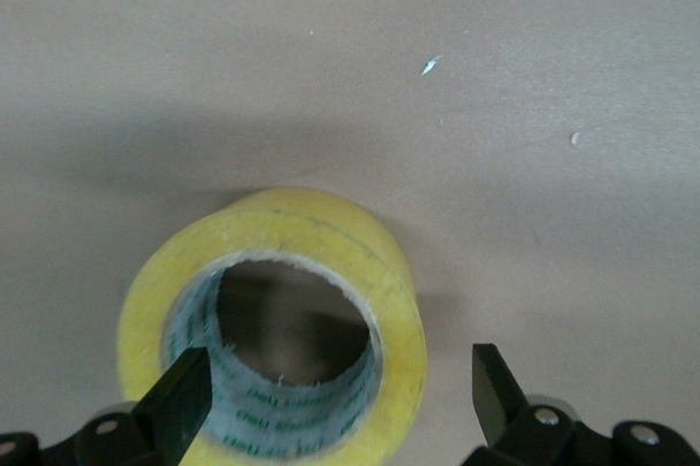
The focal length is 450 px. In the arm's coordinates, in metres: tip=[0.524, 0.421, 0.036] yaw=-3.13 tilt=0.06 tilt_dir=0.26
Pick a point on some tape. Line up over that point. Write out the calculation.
Tape: pixel (354, 419)
Going straight down, the gripper lands at: (350, 316)
Offset right in the image ≈ 0.005 m
Offset up in the image ≈ -0.023 m
Image right, in the arm's axes = (cos(yaw), sin(yaw)) = (cos(-3.13), sin(-3.13)) = (-1.000, -0.012)
Image up, in the arm's axes = (-sin(yaw), cos(yaw)) = (0.012, -1.000)
Move = offset right * image right + offset up * image up = 0.005 * (-1.000, -0.012) + (-0.023) * (0.012, -1.000) = (-0.005, 0.023) m
New position = tip + move = (0.524, 0.421) + (-0.005, 0.023) = (0.519, 0.444) m
Distance to move = sqrt((-0.005)^2 + 0.023^2) = 0.024 m
Lined up before moving (within 0.02 m)? 0.024 >= 0.02, so no
